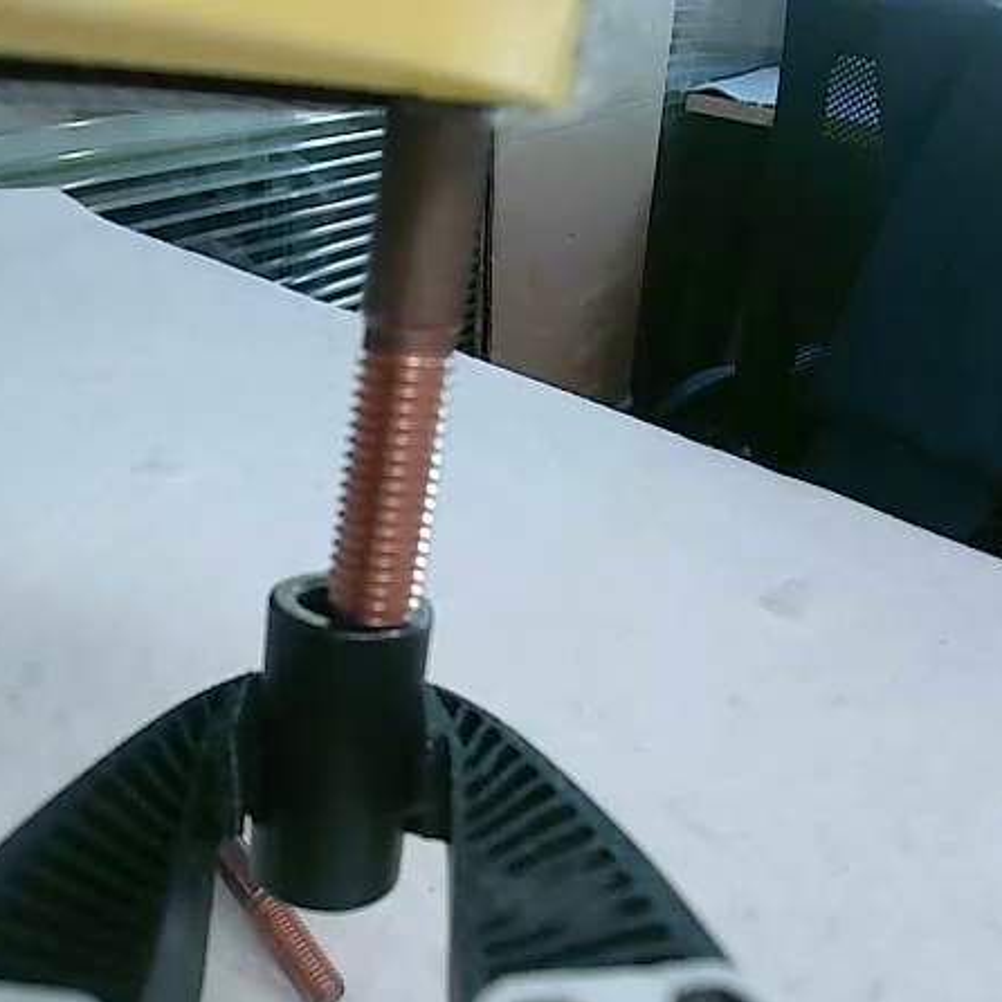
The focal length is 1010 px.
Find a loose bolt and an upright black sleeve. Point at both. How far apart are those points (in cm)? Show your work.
Loose bolt: at (279, 933), depth ≈ 23.4 cm
Upright black sleeve: at (338, 764), depth ≈ 12.0 cm
Offset across the image ≈ 6.6 cm
Depth offset = 23.4 - 12.0 = 11.4 cm
Distance = sqrt(offset across the image^2 + depth offset^2) = sqrt(6.6^2 + 11.4^2) = 13.2 cm
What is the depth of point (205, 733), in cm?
11.7
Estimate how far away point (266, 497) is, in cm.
41.4
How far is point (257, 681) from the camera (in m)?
0.13
